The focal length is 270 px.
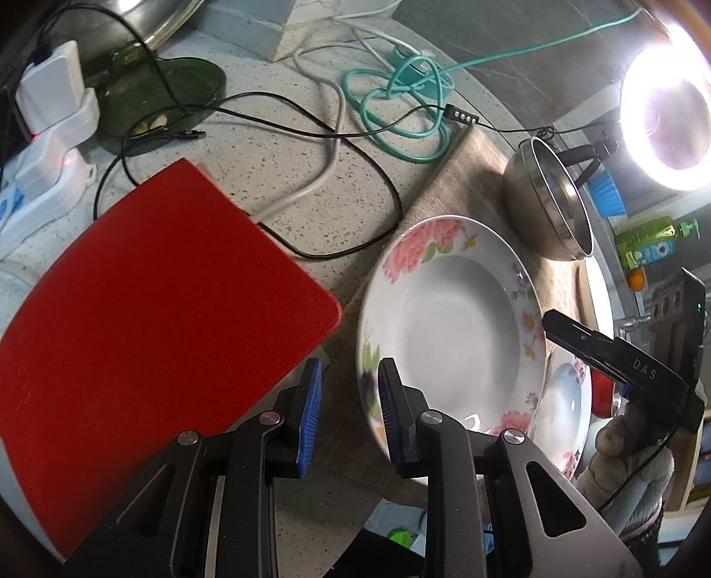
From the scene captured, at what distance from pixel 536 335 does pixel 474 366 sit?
66 mm

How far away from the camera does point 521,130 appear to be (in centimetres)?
37.4

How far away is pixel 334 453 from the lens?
5.48 inches

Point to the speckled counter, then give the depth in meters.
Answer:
(276, 178), 0.190 meters

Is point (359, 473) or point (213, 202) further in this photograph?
point (359, 473)

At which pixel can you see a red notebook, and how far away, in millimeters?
[147,320], 91 millimeters

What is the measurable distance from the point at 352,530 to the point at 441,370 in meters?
0.143

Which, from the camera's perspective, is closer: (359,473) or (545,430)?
(359,473)

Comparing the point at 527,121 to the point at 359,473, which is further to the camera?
the point at 527,121

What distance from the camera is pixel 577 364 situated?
0.782 feet

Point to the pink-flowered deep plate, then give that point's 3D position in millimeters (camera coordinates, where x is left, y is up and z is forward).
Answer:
[449,329], at (-69, -24, 182)

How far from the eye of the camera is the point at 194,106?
0.157 m

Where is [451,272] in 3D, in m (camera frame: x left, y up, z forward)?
(-0.071, 0.016, 0.184)

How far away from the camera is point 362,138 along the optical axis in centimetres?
23.7

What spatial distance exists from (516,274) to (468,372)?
88 millimetres

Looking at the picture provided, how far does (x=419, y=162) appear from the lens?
259 mm

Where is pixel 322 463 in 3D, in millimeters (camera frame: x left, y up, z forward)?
(16, -97, 135)

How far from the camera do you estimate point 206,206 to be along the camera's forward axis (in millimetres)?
114

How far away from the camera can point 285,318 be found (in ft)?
0.311

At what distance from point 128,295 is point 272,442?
9.1cm
